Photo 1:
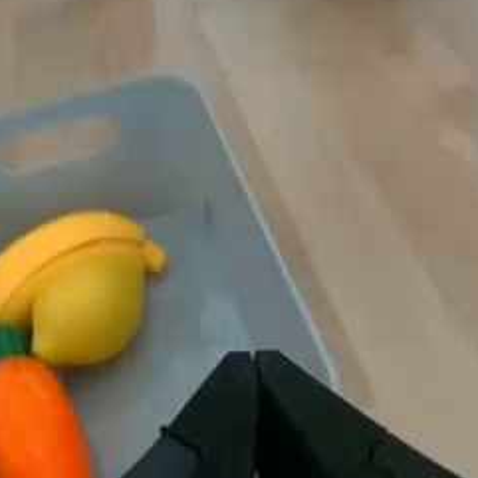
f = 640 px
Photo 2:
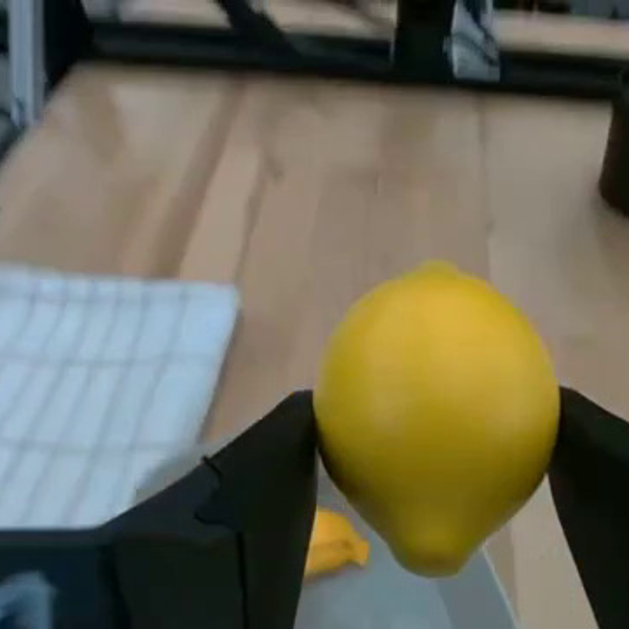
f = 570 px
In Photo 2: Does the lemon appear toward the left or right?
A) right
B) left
A) right
